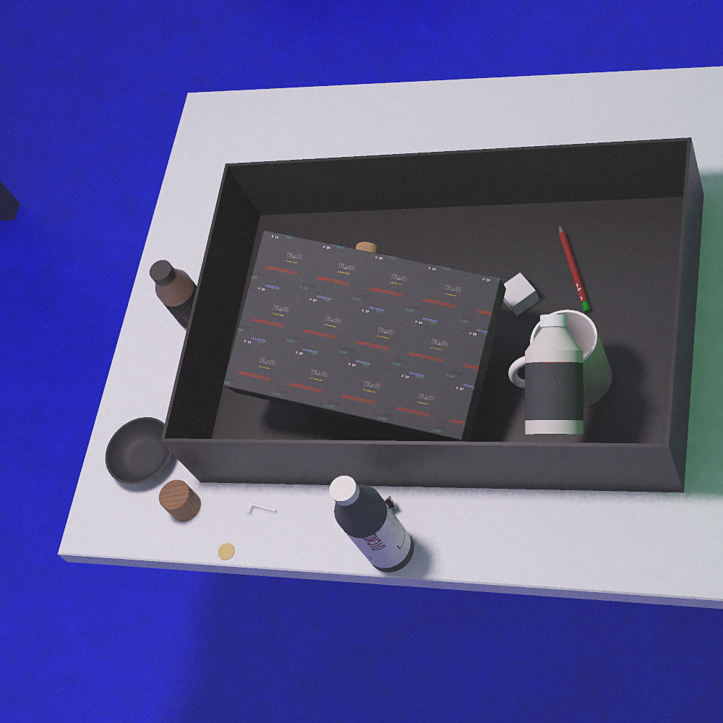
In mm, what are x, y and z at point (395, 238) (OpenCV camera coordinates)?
(44, -161, 2027)

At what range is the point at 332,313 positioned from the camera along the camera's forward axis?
1.83 metres

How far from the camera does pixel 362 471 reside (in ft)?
6.00

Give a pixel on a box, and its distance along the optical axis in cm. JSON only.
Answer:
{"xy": [366, 336], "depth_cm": 181.4}

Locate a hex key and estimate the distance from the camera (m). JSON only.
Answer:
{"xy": [260, 507], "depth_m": 1.896}

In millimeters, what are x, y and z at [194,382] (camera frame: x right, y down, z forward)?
(-207, 26, 1921)

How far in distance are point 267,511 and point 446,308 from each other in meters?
0.34

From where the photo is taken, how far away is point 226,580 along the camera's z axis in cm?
255.9

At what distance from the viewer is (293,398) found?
181.9 centimetres

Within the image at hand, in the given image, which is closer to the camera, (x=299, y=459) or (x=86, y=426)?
(x=299, y=459)

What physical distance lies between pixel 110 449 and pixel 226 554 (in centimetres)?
22.4

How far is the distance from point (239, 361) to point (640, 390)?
473mm

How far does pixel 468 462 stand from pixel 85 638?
1.07 m

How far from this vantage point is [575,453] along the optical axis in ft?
5.55

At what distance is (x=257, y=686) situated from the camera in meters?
2.45

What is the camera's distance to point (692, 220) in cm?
182.5

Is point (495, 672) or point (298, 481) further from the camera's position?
point (495, 672)

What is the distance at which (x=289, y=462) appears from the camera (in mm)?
1840

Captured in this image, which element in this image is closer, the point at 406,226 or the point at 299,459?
the point at 299,459
